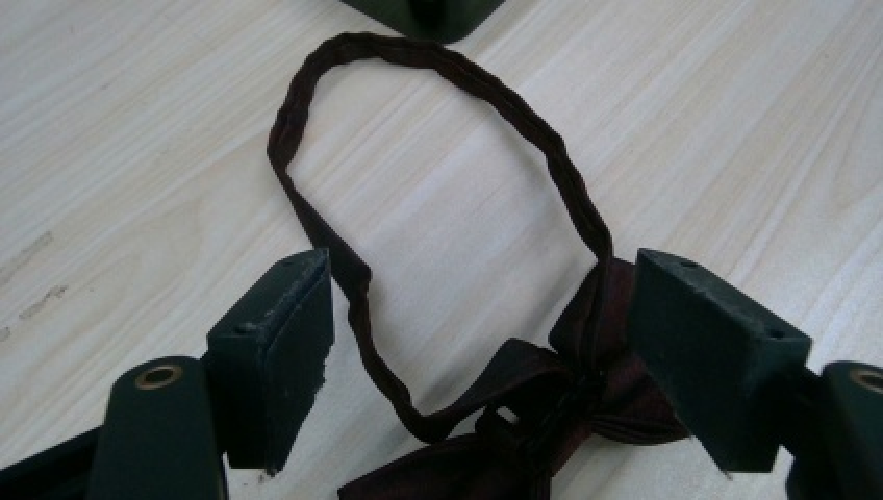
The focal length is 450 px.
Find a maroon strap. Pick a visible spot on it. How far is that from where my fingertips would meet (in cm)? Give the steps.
Where the fingertips would meet: at (480, 280), depth ≈ 11.4 cm
Maroon strap: at (532, 378), depth ≈ 10.7 cm
Forward = object depth - fingertip depth = 10.7 - 11.4 = -0.7 cm
Right of the fingertips ≈ 1.2 cm
Down from the fingertips ≈ 2.3 cm
Distance = √(forward² + right² + down²) = √((-0.7)² + 1.2² + 2.3²) = 2.7 cm
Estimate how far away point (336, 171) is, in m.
0.18
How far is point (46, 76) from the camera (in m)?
0.22
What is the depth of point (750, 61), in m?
0.18
